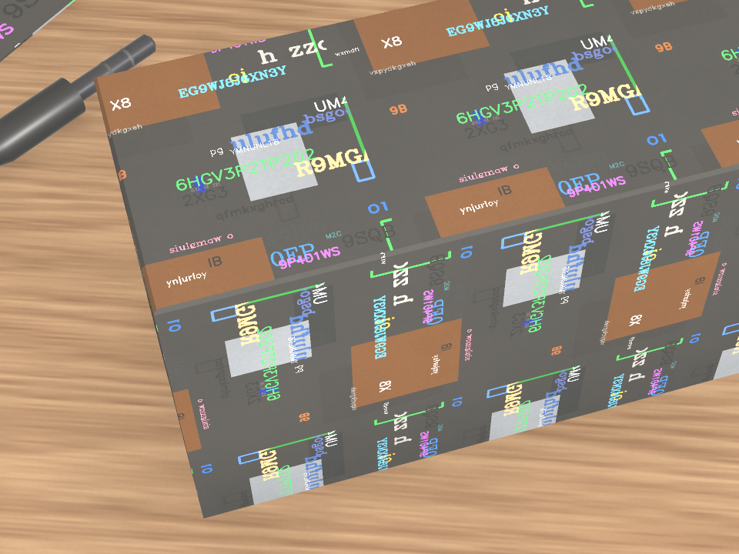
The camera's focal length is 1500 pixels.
1. distance camera the plug at [61, 102]
16.9in.
2. Compute the depth of the spot at pixel [118, 210] in camera coordinates.
16.5in.
3. What's the camera depth reading for the spot at pixel [364, 185]?
12.1in.
